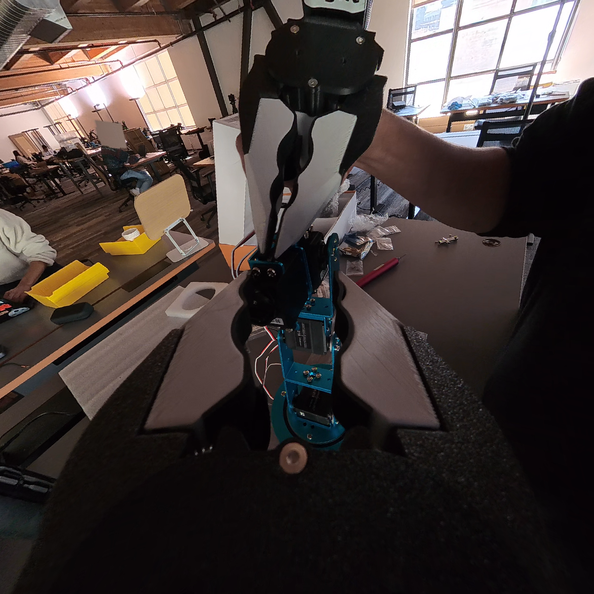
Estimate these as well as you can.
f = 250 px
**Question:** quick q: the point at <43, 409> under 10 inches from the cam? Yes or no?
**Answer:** no

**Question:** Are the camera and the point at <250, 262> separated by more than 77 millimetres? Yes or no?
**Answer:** yes

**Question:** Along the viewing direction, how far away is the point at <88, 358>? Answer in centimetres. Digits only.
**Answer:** 54.9

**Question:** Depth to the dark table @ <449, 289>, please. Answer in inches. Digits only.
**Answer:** 19.9

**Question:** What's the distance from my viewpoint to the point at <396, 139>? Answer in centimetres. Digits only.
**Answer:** 24.3

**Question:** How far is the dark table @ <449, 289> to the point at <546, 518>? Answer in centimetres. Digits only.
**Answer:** 38.3

